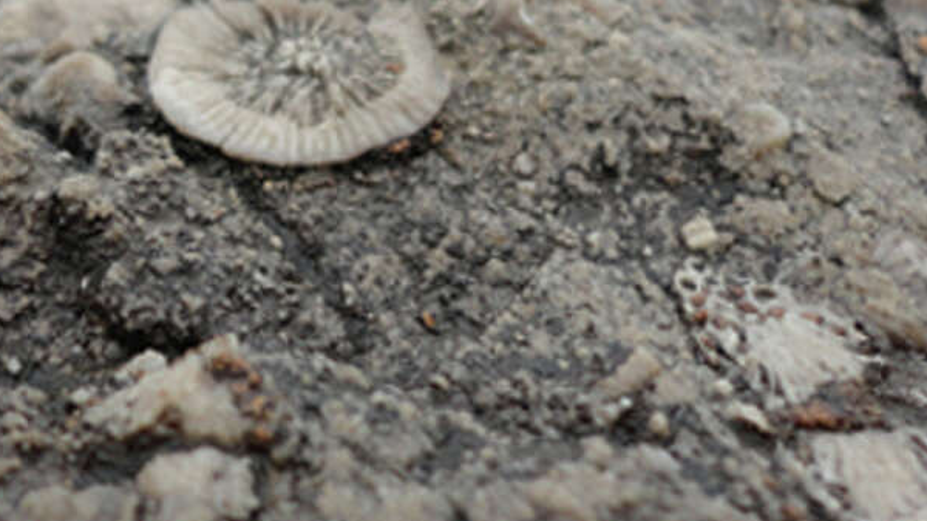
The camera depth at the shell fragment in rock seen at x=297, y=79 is 7.1 cm.
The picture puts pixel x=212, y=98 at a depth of 7.0 cm.
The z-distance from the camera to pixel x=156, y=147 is 6.9 cm.
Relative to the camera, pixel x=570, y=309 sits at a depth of 6.7 cm.
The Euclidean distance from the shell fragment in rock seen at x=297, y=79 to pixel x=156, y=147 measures 0.8 cm.
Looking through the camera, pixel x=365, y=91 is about 7.1 cm away.
